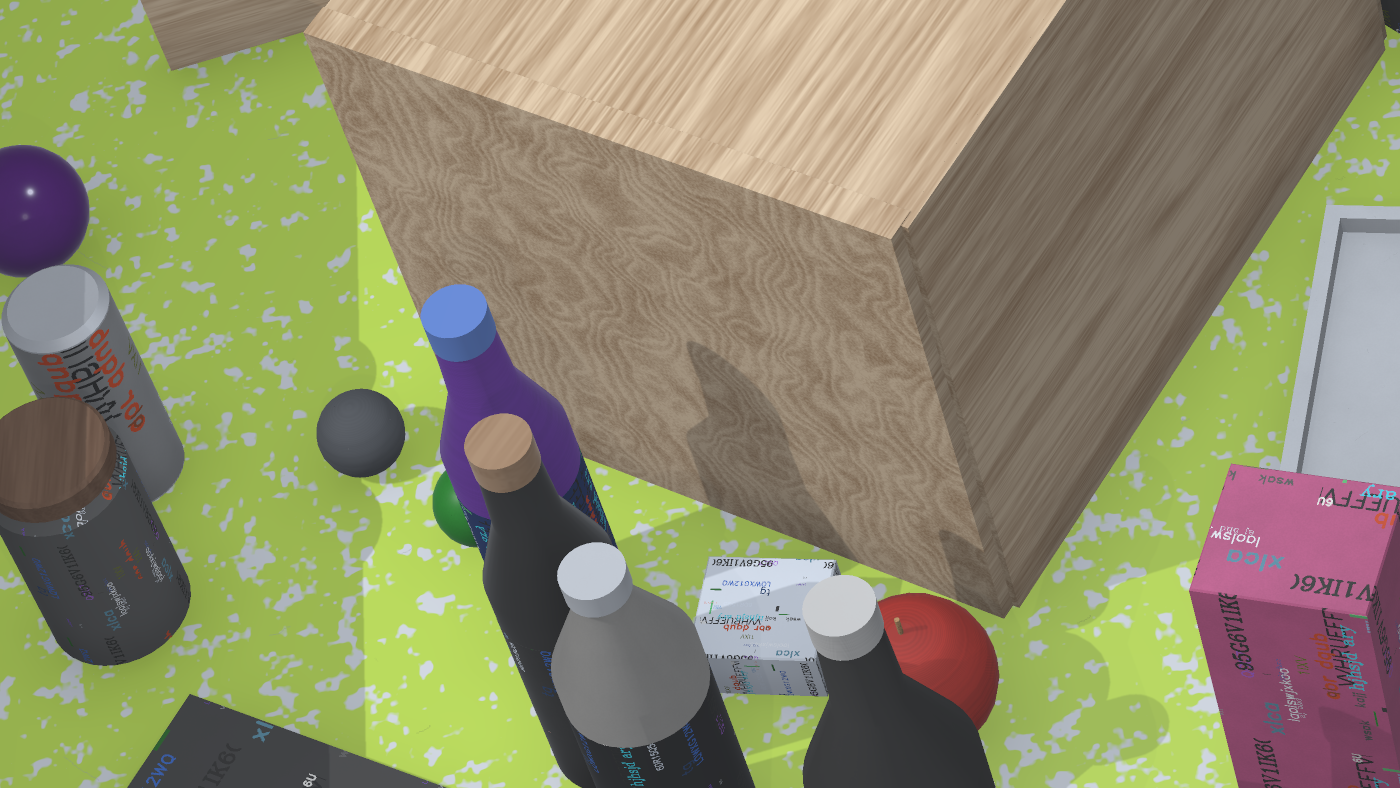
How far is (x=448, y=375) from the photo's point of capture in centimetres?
250.2

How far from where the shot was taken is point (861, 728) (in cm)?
229.5

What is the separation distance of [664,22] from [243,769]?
0.41 m

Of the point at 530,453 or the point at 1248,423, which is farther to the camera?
the point at 1248,423

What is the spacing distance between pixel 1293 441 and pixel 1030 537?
0.13 metres

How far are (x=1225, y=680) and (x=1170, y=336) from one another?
0.32 meters

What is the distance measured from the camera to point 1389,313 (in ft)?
8.73

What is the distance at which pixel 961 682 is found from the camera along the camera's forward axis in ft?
8.28

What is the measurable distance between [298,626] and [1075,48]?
492 millimetres

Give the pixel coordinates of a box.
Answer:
(761,624)

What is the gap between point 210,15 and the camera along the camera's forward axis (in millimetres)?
2901

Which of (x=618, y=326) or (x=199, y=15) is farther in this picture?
(x=199, y=15)

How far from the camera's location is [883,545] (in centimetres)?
261.6

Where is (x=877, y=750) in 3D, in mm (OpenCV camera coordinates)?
(72, 145, 2299)

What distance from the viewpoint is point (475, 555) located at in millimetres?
2695

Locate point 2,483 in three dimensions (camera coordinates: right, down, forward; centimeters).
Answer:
(-32.1, 4.1, 261.0)

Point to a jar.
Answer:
[87,534]

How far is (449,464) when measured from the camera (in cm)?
254.7

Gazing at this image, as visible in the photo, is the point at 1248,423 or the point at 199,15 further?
the point at 199,15
